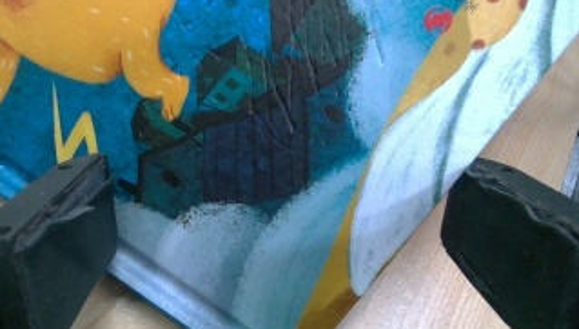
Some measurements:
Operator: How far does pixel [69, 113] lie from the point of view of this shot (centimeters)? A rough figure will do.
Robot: 10 cm or so.
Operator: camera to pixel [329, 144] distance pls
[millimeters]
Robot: The depth is 87 mm.
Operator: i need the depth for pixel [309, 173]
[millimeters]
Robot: It's roughly 89 mm from the lens.
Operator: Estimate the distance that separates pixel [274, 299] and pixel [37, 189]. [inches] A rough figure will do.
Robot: Estimated: 2 in.
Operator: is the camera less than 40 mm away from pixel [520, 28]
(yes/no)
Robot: No
